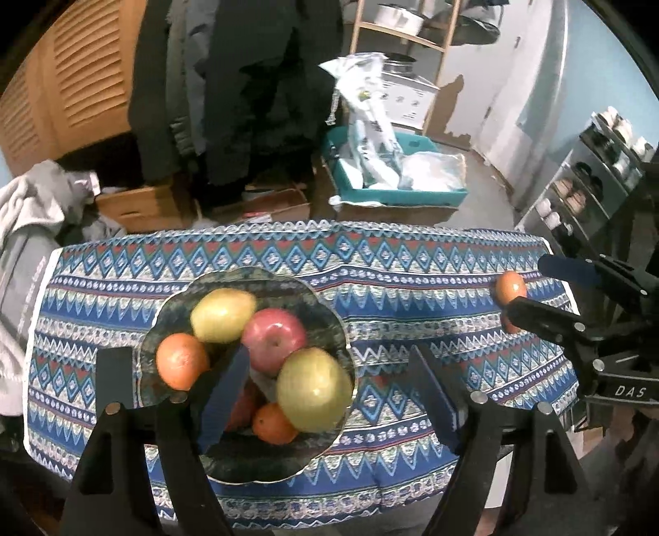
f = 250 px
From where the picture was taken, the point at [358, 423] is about 23.8 cm away.
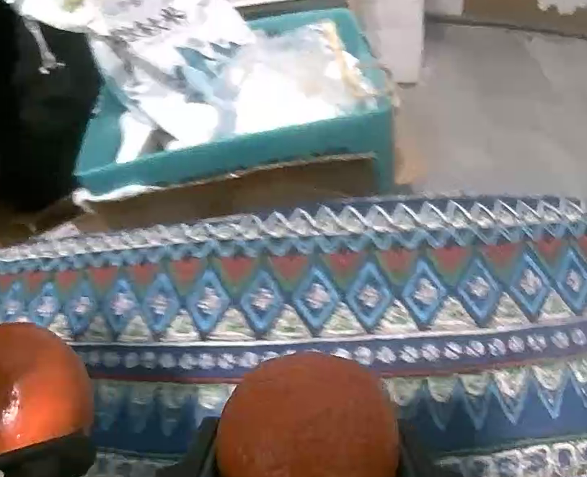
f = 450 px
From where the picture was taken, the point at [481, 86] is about 108.4 cm away.
